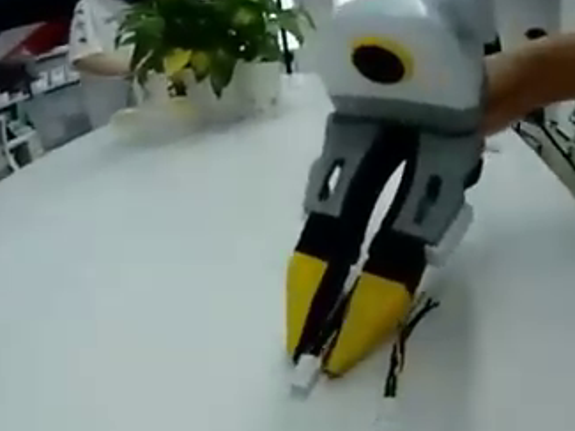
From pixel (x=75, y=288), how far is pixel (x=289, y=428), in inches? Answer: 8.1
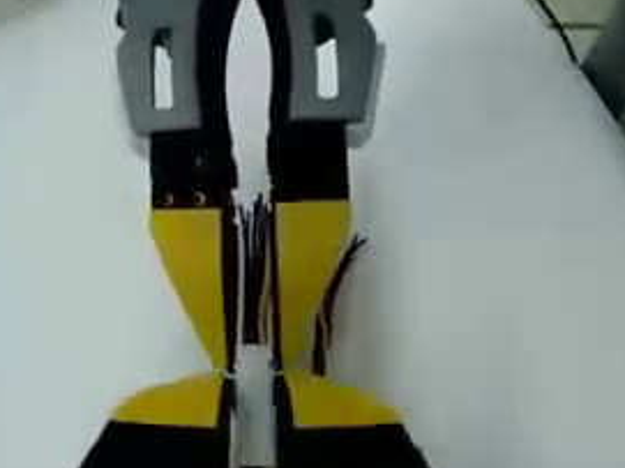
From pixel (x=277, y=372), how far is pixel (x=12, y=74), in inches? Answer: 16.7
